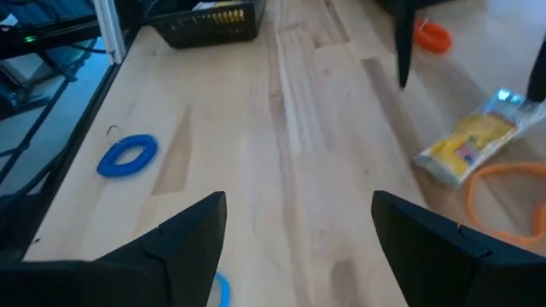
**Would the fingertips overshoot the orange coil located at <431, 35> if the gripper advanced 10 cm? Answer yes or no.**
No

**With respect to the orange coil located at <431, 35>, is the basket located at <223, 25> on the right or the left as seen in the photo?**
Left

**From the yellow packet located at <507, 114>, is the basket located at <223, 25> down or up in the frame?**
Up

